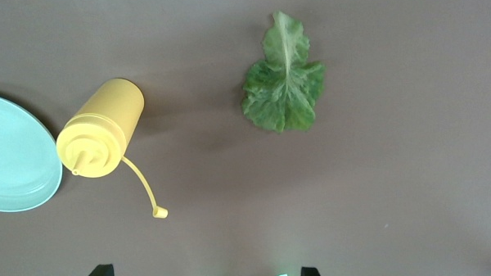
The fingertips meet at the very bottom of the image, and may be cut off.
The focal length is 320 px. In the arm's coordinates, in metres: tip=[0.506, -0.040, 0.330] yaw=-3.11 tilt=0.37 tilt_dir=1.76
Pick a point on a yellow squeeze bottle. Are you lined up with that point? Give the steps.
Yellow squeeze bottle: pixel (93, 141)
Going straight down, the gripper lands at: (206, 94)
Gap right in the image: about -0.109 m
Gap up in the image: about 0.005 m (measured parallel to the ground, though from here the point appears below the landing spot)
Image right, in the arm's axes = (cos(yaw), sin(yaw)) = (cos(-3.11), sin(-3.11)) = (-1.000, -0.032)
Image up, in the arm's axes = (-sin(yaw), cos(yaw)) = (0.032, -1.000)
Move = gap right * image right + gap up * image up = -0.109 * (-1.000, -0.032) + 0.005 * (0.032, -1.000) = (0.109, -0.002) m
Target = tip + move = (0.506, -0.040) + (0.109, -0.002) = (0.615, -0.042) m
Length of the move = sqrt(0.109^2 + (-0.002)^2) = 0.109 m
Lined up (within 0.02 m)? 0.109 >= 0.02, so no
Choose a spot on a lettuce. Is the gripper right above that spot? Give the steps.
Lettuce: pixel (282, 86)
Going straight down, the gripper lands at: (206, 94)
Gap right in the image: about 0.106 m
Gap up in the image: about 0.014 m
Image right, in the arm's axes = (cos(yaw), sin(yaw)) = (cos(-3.11), sin(-3.11)) = (-1.000, -0.032)
Image up, in the arm's axes = (-sin(yaw), cos(yaw)) = (0.032, -1.000)
Move = gap right * image right + gap up * image up = 0.106 * (-1.000, -0.032) + 0.014 * (0.032, -1.000) = (-0.106, -0.017) m
Target = tip + move = (0.506, -0.040) + (-0.106, -0.017) = (0.400, -0.057) m
Length of the move = sqrt((-0.106)^2 + (-0.017)^2) = 0.107 m
Lined up (within 0.02 m)? 0.107 >= 0.02, so no
